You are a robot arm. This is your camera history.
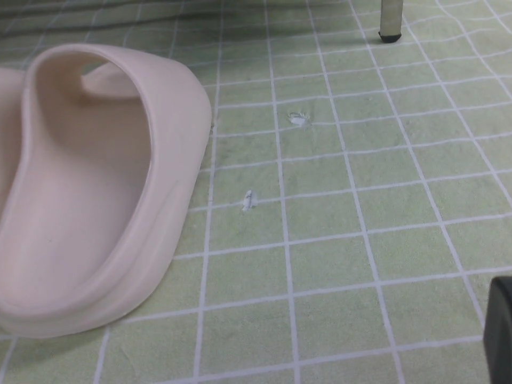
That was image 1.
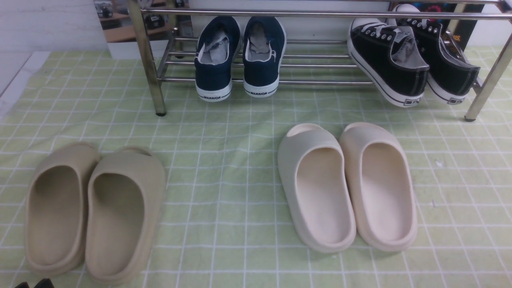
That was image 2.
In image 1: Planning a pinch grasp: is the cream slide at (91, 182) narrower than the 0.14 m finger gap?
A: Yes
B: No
A
